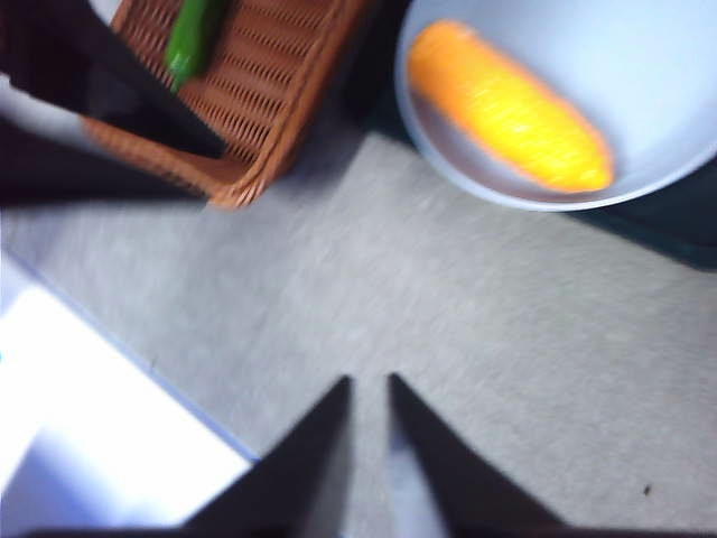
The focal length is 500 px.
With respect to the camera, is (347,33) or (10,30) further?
(347,33)

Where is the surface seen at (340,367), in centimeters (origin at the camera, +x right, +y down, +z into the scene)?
(-1.9, 6.8, 34.3)

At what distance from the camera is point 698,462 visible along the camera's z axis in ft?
0.849

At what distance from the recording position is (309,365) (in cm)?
35.2

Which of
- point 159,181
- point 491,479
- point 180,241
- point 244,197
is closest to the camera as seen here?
point 491,479

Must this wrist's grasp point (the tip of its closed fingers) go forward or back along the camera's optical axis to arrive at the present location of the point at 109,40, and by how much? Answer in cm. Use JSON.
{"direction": "forward", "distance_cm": 2.2}

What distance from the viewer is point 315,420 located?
0.094m

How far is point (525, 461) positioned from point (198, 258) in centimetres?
27.8

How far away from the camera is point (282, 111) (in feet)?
1.012

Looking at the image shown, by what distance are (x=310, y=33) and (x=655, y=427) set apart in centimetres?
34.5

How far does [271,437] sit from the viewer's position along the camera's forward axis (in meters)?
0.355

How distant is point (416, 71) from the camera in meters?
0.311

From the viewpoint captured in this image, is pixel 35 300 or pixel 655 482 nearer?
pixel 655 482

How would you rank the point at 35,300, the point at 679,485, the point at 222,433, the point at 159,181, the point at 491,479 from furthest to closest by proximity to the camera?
the point at 35,300
the point at 222,433
the point at 679,485
the point at 159,181
the point at 491,479

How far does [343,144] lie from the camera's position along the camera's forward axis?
36.6cm

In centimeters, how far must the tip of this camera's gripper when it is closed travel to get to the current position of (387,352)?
21.0

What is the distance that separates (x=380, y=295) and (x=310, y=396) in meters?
0.085

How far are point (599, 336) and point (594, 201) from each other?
3.00 inches

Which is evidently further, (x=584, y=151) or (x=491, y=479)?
(x=584, y=151)

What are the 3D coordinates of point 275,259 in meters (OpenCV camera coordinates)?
(-0.069, -0.006, 0.375)

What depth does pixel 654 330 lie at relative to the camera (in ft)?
0.903

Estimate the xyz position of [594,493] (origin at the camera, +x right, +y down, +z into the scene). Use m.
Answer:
(0.123, 0.123, 0.275)

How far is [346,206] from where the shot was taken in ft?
1.173

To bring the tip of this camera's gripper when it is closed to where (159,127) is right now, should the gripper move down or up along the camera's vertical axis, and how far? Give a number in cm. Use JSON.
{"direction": "up", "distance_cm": 7.4}

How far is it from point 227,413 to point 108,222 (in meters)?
0.209

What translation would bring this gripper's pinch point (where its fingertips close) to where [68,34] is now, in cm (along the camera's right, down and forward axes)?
(-8.2, -9.3, 1.5)

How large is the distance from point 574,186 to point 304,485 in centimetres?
25.0
